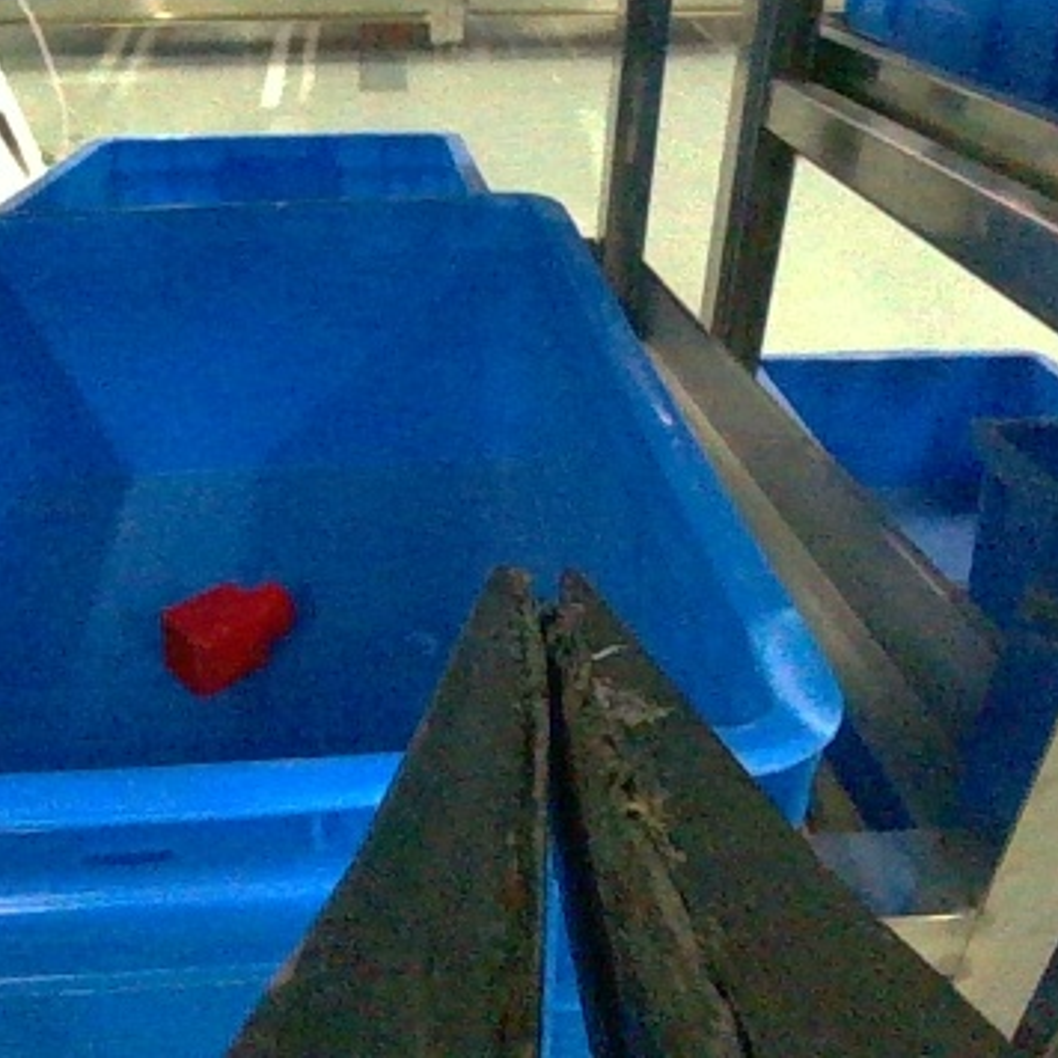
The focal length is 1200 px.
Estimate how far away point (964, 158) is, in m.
0.716
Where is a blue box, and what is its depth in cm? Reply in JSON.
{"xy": [729, 631], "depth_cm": 31.5}
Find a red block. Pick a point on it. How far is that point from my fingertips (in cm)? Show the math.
Where the fingertips would meet: pixel (520, 644), depth ≈ 10.1 cm
Red block: pixel (224, 634), depth ≈ 52.6 cm
Ahead = object depth - fingertip depth = 52.6 - 10.1 = 42.5 cm
Right of the fingertips ≈ -9.3 cm
Down from the fingertips ≈ 9.2 cm
Straight-line distance = sqrt(ahead^2 + right^2 + down^2) = sqrt(42.5^2 + (-9.3)^2 + 9.2^2) = 44.5 cm
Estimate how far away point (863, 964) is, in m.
0.062
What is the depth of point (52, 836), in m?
0.255
